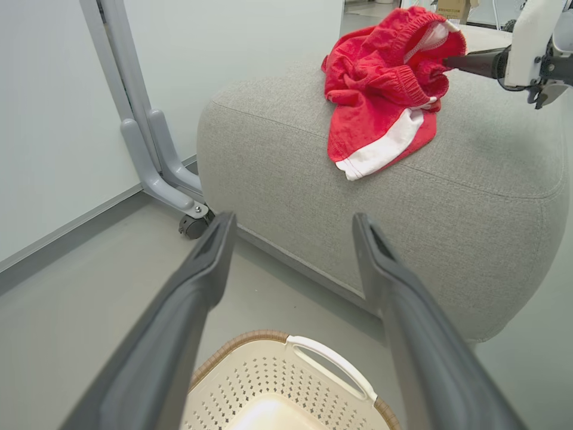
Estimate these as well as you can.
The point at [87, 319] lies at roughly 55.1 centimetres from the camera.
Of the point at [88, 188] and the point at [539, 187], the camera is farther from the point at [88, 188].
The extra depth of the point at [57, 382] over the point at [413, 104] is 10.2 centimetres.
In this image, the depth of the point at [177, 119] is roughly 79.2 centimetres.
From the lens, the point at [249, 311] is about 58.2 centimetres away.
